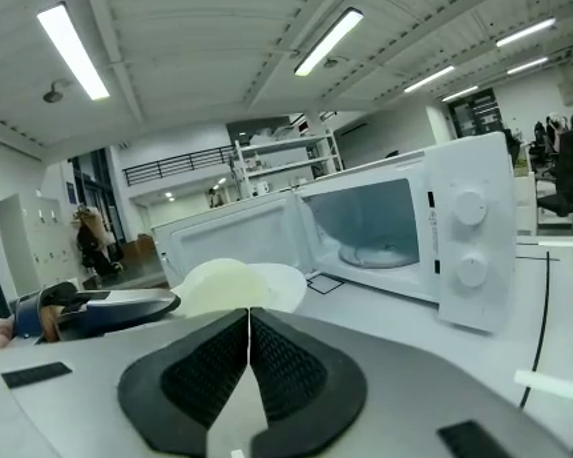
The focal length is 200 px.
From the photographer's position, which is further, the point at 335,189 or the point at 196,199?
the point at 196,199

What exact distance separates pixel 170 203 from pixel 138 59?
3.264 meters

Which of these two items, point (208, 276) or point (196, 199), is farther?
point (196, 199)

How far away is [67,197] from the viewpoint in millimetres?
2429

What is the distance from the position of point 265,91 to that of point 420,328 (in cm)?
376.3

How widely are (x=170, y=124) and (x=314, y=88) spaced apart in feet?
9.244

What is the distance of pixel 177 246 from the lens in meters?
0.364

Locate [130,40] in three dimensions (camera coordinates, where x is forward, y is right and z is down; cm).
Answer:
(106.9, -141.4, -181.6)

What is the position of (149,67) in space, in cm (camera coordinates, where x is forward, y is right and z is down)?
(154.1, -151.4, -187.6)

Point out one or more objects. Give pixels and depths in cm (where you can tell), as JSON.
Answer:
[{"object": "microwave", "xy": [406, 225]}, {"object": "dish", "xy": [230, 284], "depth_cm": 17.2}]

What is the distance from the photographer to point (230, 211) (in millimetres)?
421

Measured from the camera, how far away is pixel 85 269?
8.184 feet

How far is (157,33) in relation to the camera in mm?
1160

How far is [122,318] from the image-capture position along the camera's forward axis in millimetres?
123

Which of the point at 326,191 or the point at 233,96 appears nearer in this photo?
the point at 326,191

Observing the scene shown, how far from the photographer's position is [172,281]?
36.4 centimetres

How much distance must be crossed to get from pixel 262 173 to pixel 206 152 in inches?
73.81

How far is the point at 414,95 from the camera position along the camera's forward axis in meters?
3.860
